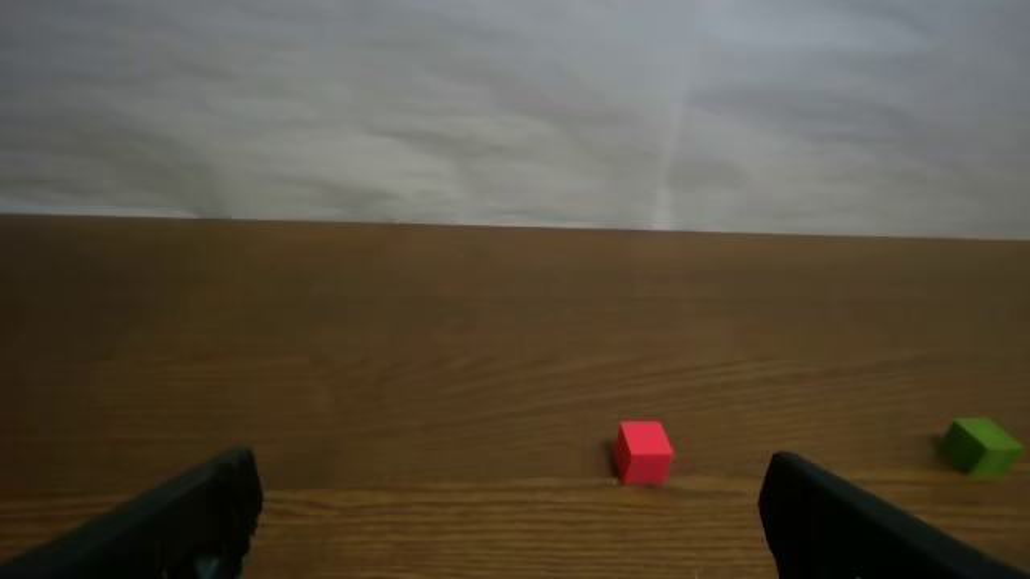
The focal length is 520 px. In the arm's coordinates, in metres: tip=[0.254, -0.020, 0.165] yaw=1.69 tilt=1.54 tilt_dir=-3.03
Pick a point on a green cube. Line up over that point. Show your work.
Green cube: pixel (982, 449)
Going straight down, the gripper lands: below the picture
Error right in the picture ≈ 0.306 m
Error up in the picture ≈ 0.192 m
Picture right, in the arm's axes = (cos(yaw), sin(yaw)) = (cos(1.69), sin(1.69)) = (-0.119, 0.993)
Picture up, in the arm's axes = (-sin(yaw), cos(yaw)) = (-0.993, -0.119)
Move = error right * picture right + error up * picture up = 0.306 * (-0.119, 0.993) + 0.192 * (-0.993, -0.119) = (-0.227, 0.281) m
Target = tip + move = (0.254, -0.020) + (-0.227, 0.281) = (0.027, 0.261) m
Distance to move = sqrt((-0.227)^2 + 0.281^2) = 0.361 m
Lined up before the move (within 0.02 m)? 0.361 >= 0.02, so no
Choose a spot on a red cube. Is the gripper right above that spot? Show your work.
Red cube: pixel (641, 444)
Going straight down, the gripper lands: below the picture
Error right in the picture ≈ 0.082 m
Error up in the picture ≈ 0.164 m
Picture right, in the arm's axes = (cos(yaw), sin(yaw)) = (cos(1.69), sin(1.69)) = (-0.119, 0.993)
Picture up, in the arm's axes = (-sin(yaw), cos(yaw)) = (-0.993, -0.119)
Move = error right * picture right + error up * picture up = 0.082 * (-0.119, 0.993) + 0.164 * (-0.993, -0.119) = (-0.173, 0.062) m
Target = tip + move = (0.254, -0.020) + (-0.173, 0.062) = (0.081, 0.042) m
Distance to move = sqrt((-0.173)^2 + 0.062^2) = 0.184 m
Lined up (within 0.02 m)? 0.184 >= 0.02, so no
